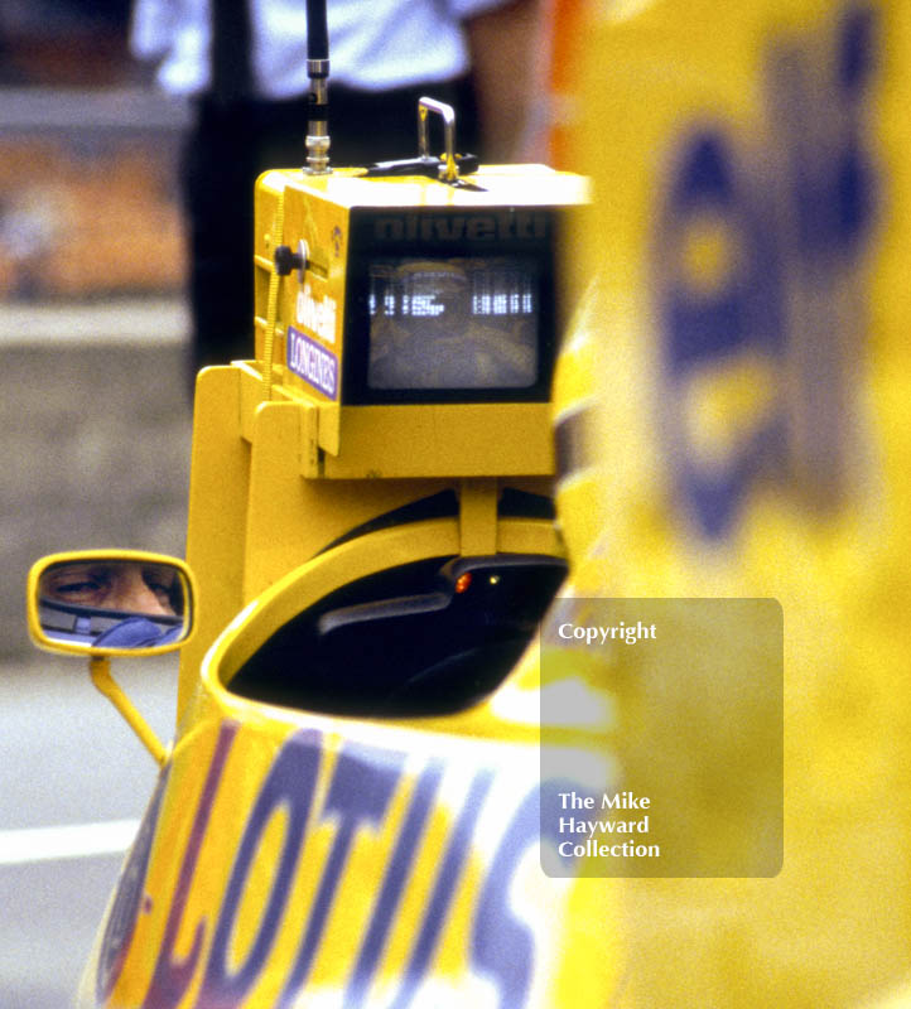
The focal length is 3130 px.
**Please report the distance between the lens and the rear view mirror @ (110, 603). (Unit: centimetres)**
275.4 centimetres.

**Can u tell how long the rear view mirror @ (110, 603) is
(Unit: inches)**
5.7 inches, roughly.

